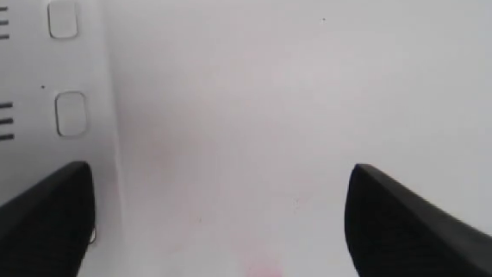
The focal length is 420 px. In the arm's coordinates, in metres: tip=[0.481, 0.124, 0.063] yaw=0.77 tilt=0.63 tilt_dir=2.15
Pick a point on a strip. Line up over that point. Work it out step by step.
Strip: at (19, 63)
Where the gripper would land: (191, 211)
Gap right in the image ~ -0.074 m
Gap up in the image ~ 0.058 m
Image right, in the arm's axes = (cos(yaw), sin(yaw)) = (cos(0.77), sin(0.77)) = (0.718, 0.696)
Image up, in the arm's axes = (-sin(yaw), cos(yaw)) = (-0.696, 0.718)
Move = gap right * image right + gap up * image up = -0.074 * (0.718, 0.696) + 0.058 * (-0.696, 0.718) = (-0.093, -0.010) m
New position = tip + move = (0.481, 0.124) + (-0.093, -0.010) = (0.388, 0.114) m
Length of the move = sqrt((-0.093)**2 + (-0.010)**2) = 0.094 m
Lined up before moving (within 0.02 m)? 0.094 >= 0.02, so no
